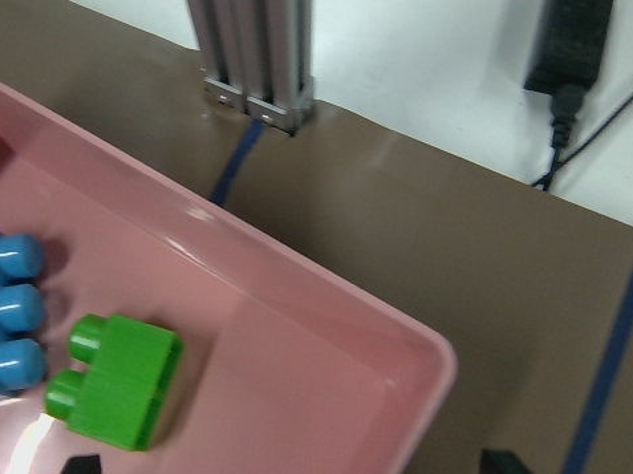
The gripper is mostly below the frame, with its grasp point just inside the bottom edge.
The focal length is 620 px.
measured fingertip distance to the aluminium post located at (247, 19) - 21.9 centimetres
fingertip approach distance the power brick located at (569, 4) - 30.4 centimetres
the power brick located at (569, 4) lateral offset from the jaws - right: 22.2 centimetres
